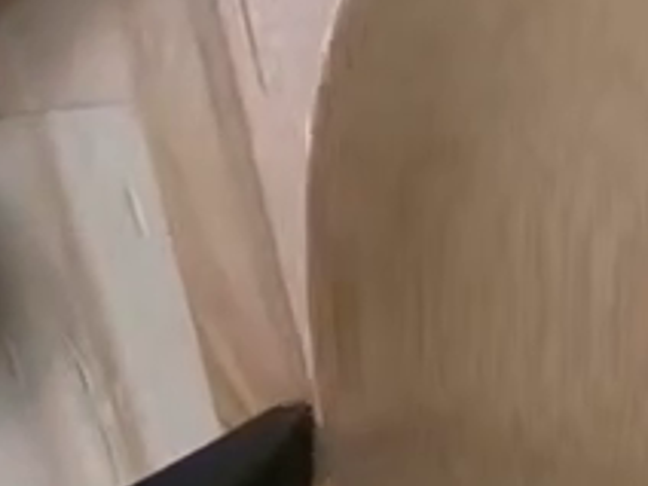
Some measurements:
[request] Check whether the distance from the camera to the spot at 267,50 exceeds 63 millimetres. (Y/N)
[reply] Y
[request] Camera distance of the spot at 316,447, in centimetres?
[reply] 10.0 centimetres
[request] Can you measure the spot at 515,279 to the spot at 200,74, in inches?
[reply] 1.3 inches
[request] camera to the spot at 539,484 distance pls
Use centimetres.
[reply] 8.9 centimetres
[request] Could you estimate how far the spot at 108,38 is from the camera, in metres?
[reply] 0.090 metres
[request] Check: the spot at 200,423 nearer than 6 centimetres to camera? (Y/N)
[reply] N
